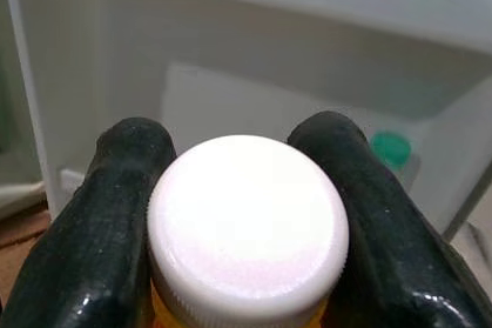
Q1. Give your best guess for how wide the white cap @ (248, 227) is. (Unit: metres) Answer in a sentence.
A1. To grasp the white cap @ (248, 227), the gripper must open about 0.028 m.

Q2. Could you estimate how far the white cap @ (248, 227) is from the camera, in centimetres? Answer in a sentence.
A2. The range from the camera to the white cap @ (248, 227) is 6.5 cm.

